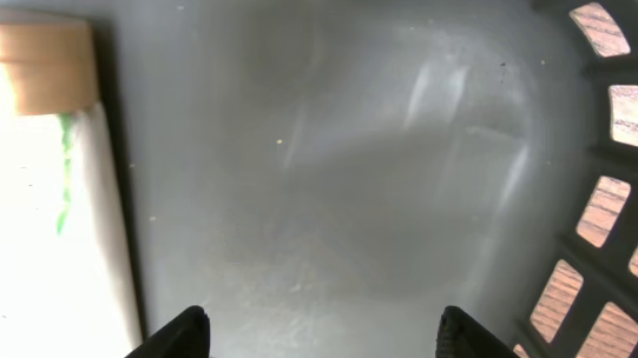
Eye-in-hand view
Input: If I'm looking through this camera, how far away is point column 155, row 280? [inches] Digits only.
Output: 7.1
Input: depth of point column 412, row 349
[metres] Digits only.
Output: 0.168
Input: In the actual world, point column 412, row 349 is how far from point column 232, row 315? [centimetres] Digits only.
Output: 8.5
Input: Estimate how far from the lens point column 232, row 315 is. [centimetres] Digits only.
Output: 18.3
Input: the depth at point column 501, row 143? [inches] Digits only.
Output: 5.5
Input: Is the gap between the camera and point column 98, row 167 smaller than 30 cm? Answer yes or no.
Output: Yes
